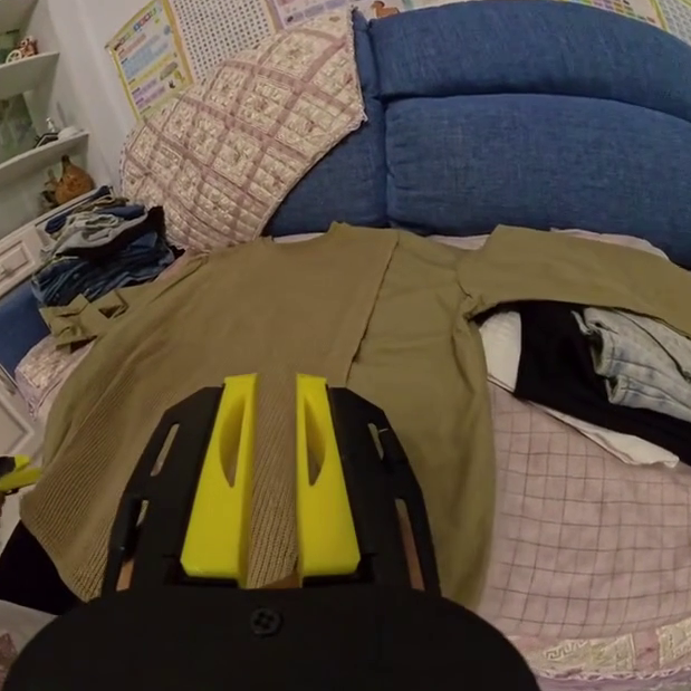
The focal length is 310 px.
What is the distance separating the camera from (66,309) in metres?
1.07

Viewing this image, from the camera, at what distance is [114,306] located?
1.21m

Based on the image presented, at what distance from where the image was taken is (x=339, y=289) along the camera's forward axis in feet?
2.97

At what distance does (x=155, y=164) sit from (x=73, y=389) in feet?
4.69

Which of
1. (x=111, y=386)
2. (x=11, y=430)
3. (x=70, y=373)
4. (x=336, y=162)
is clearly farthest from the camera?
(x=11, y=430)

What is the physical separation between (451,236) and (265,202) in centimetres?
78.1

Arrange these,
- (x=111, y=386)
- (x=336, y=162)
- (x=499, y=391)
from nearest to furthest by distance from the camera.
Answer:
1. (x=499, y=391)
2. (x=111, y=386)
3. (x=336, y=162)

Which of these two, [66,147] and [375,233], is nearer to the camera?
[375,233]

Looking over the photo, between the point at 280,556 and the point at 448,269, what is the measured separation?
2.527 ft

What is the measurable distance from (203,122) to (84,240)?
0.83 m

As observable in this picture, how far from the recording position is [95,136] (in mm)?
1865

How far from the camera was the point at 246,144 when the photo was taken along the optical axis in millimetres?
1217

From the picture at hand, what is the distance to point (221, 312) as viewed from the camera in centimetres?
96.2

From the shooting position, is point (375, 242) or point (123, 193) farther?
point (123, 193)

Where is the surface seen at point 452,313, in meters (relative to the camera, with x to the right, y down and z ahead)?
(0.239, -0.074, 0.693)

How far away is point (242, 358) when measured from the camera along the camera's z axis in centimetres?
72.7

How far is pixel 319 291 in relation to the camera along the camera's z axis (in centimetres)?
91.9

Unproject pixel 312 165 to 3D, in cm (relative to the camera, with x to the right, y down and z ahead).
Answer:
(-11.0, -72.5, 116.8)

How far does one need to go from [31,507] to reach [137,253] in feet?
4.45

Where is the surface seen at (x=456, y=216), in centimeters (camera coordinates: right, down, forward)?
(39.7, -45.5, 105.2)

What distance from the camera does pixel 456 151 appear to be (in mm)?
961

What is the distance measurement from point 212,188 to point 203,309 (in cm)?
74.7

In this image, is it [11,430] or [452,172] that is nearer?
[452,172]
